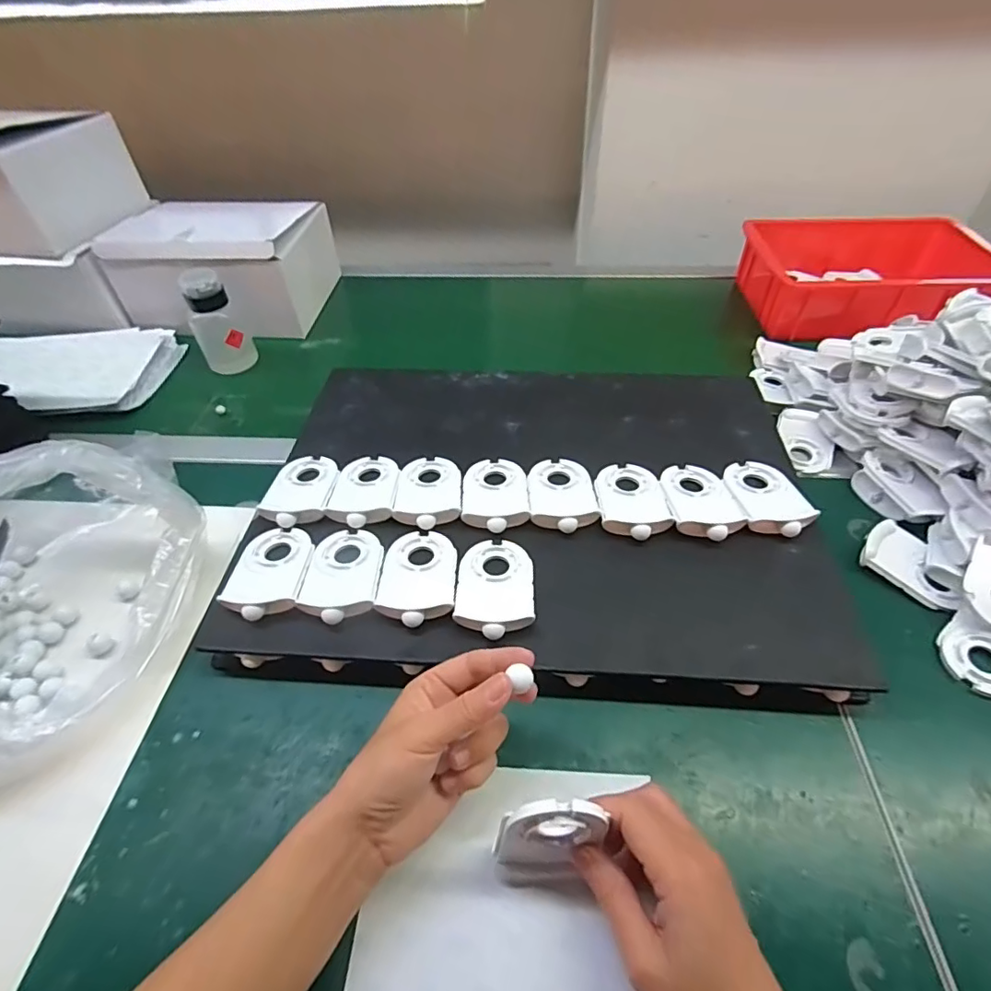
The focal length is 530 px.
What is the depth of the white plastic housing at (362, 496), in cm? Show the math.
Endpoints: (329, 498), (394, 498)
Physical size ≈ 6.0 cm
Apparent size = 394 − 329 = 65 px
Distance from the camera = focal length × physical size ÷ apparent size = 530 × 6.0 ÷ 65 = 48.9 cm
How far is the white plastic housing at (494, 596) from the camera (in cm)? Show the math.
Endpoints: (493, 540), (493, 641)
Physical size ≈ 7.8 cm
Apparent size = 641 − 540 = 101 px
Distance from the camera = focal length × physical size ÷ apparent size = 530 × 7.8 ÷ 101 = 40.9 cm
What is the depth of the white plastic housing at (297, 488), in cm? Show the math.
Endpoints: (322, 456), (286, 528)
Physical size ≈ 7.3 cm
Apparent size = √((322 − 286)² + (528 − 456)²) = 80 px
Distance from the camera = focal length × physical size ÷ apparent size = 530 × 7.3 ÷ 80 = 48.4 cm
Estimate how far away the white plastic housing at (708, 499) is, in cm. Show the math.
Endpoints: (672, 466), (723, 540)
Physical size ≈ 8.0 cm
Apparent size = √((723 − 672)² + (540 − 466)²) = 90 px
Distance from the camera = focal length × physical size ÷ apparent size = 530 × 8.0 ÷ 90 = 47.1 cm
